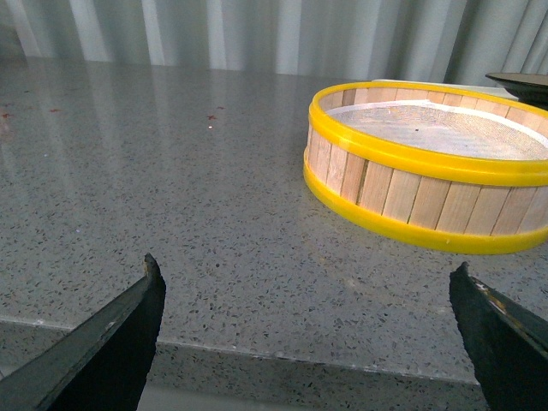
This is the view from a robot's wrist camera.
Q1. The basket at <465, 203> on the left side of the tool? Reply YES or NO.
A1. NO.

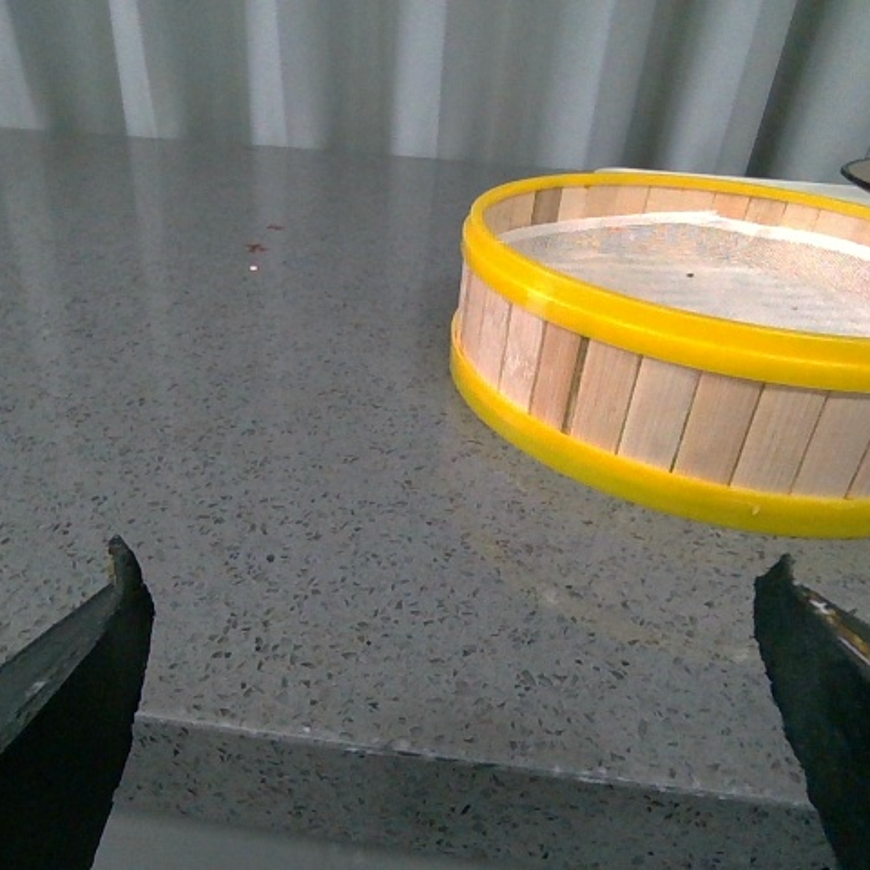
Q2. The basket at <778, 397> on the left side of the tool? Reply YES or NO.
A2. NO.

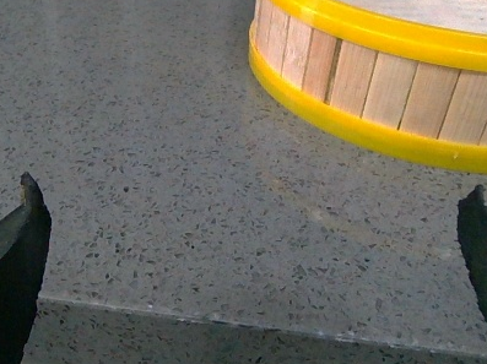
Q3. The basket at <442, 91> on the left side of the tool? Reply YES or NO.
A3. NO.

